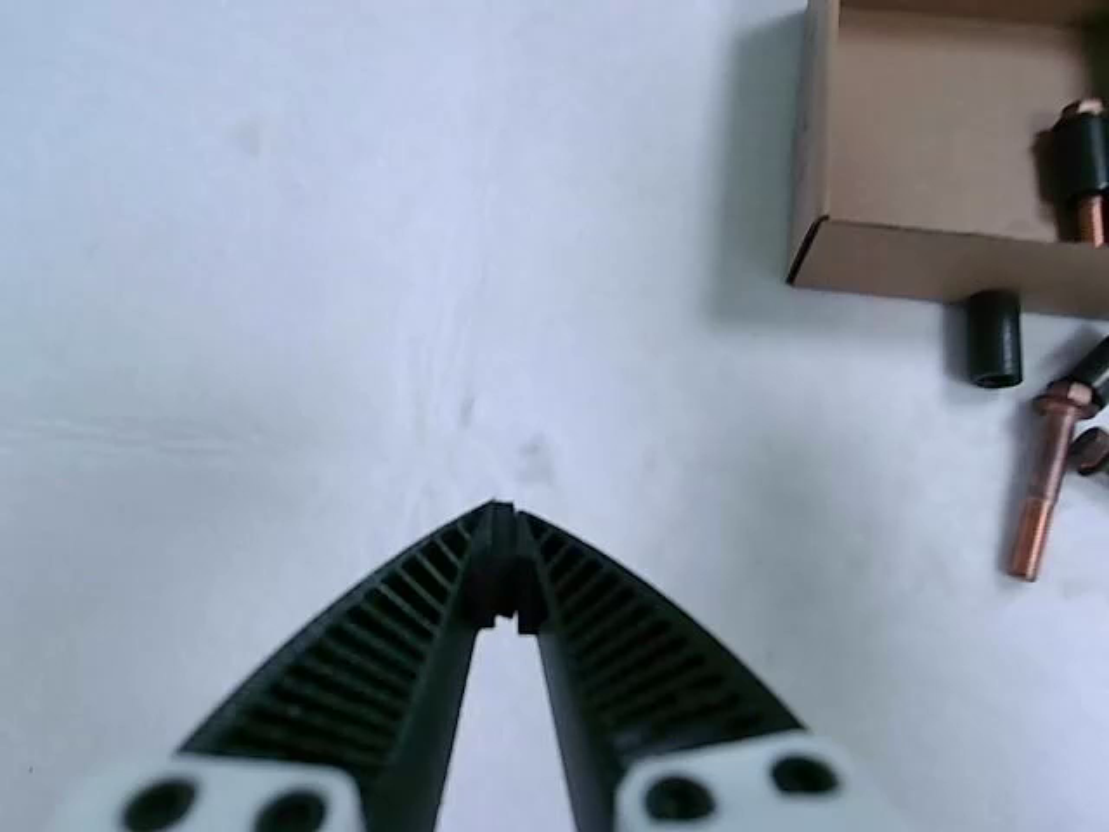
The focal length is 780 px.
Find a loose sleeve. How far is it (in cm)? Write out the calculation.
Position in the image: (992, 338)
Endpoints: (992, 290), (992, 389)
Size in the image = 389 - 290 = 99 px
True size ≈ 3.7 cm
Depth = focal length * true size / size in the image = 780 * 3.7 / 99 = 29.2 cm
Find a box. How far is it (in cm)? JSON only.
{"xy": [936, 264], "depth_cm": 28.2}
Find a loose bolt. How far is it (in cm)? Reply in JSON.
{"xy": [1040, 494], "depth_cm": 27.7}
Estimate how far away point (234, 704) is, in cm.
8.7
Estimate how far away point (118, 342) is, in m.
0.325
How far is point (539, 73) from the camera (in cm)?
36.0
